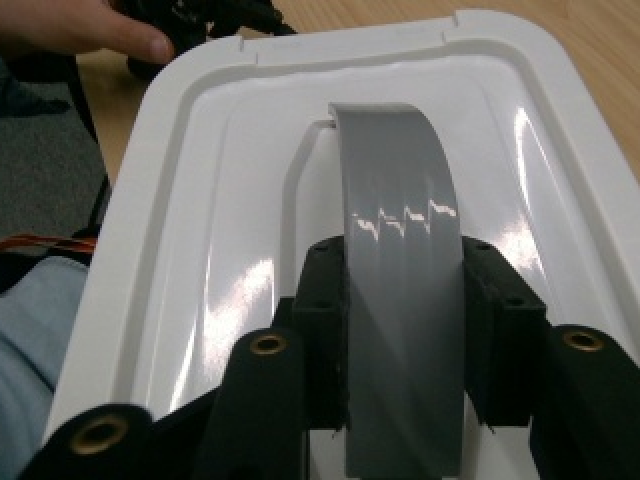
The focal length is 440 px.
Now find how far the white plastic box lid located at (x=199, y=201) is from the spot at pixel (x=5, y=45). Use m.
0.199
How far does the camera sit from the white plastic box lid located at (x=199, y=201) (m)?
0.215
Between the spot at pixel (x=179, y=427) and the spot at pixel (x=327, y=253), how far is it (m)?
0.051
